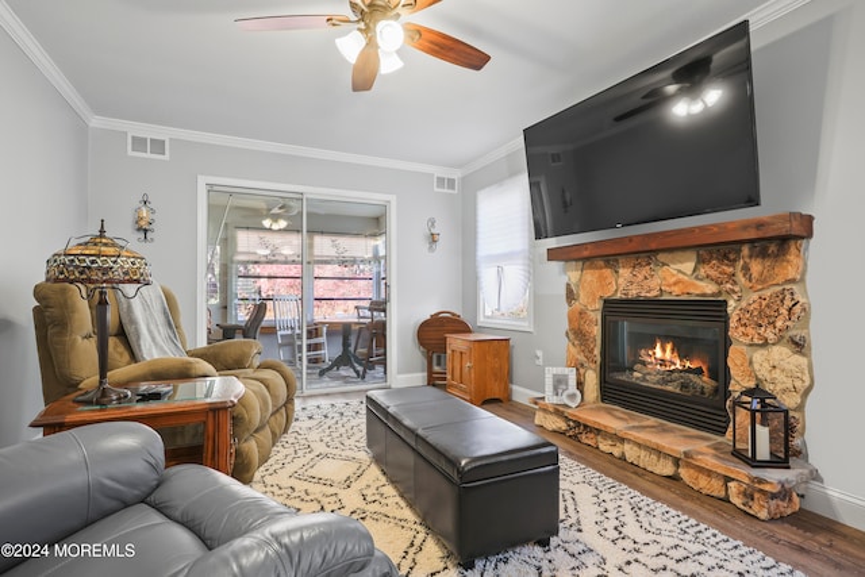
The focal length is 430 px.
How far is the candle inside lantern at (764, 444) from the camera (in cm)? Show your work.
Edges: (761, 424), (763, 461)
Actual span ≈ 16.9 cm
Apparent span = sqrt((763 - 761)^2 + (461 - 424)^2) = 37 px
Distance from the camera = focal length * actual span / apparent span = 430 * 16.9 / 37 = 196.4 cm
